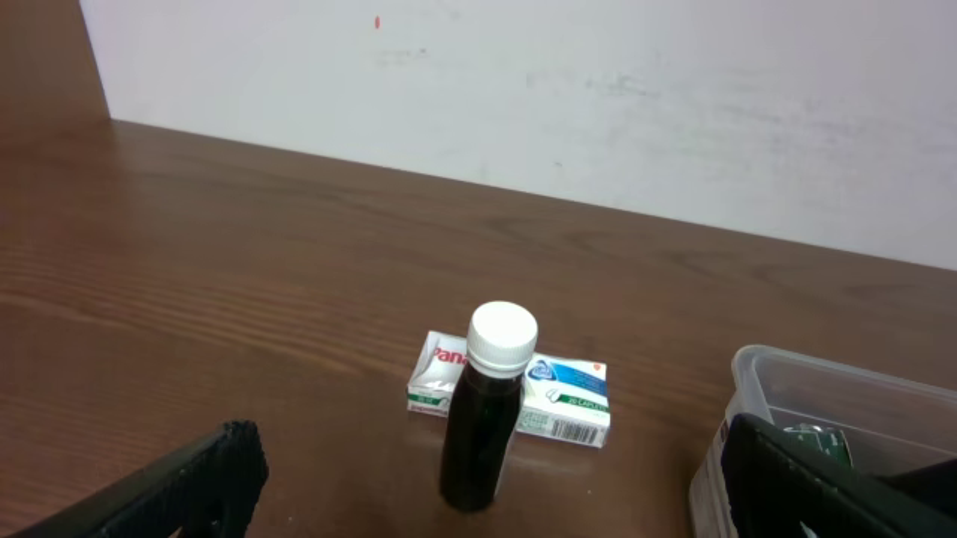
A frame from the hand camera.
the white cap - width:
0.028 m
